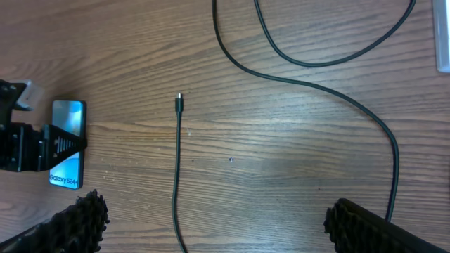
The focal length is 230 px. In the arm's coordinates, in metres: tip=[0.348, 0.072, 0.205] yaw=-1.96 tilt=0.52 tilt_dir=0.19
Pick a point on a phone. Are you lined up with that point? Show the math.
Phone: pixel (69, 109)
Spot straight below the gripper: (272, 152)
Gap right in the picture ≈ -0.351 m
Gap up in the picture ≈ 0.060 m
Picture right, in the arm's axes = (cos(yaw), sin(yaw)) = (cos(-1.96), sin(-1.96)) = (-0.379, -0.925)
Picture up, in the arm's axes = (-sin(yaw), cos(yaw)) = (0.925, -0.379)
Move = gap right × picture right + gap up × picture up = -0.351 × (-0.379, -0.925) + 0.060 × (0.925, -0.379) = (0.189, 0.302) m
Goal = tip + move = (0.348, 0.072) + (0.189, 0.302) = (0.537, 0.374) m
Distance to move = √(0.189² + 0.302²) = 0.356 m
Lined up (within 0.02 m)? 0.356 ≥ 0.02, so no
